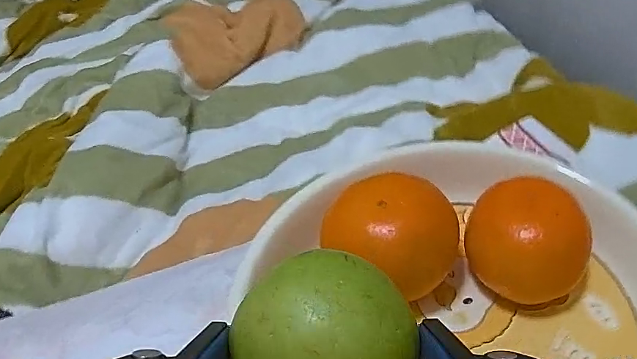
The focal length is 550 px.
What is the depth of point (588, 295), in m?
0.237
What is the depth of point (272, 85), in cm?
72.1
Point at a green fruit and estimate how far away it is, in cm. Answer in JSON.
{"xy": [325, 335], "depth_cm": 12.8}
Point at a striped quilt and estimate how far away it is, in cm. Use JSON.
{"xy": [36, 156], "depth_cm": 59.6}
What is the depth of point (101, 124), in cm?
59.4
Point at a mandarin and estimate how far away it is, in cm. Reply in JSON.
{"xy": [394, 219], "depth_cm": 22.2}
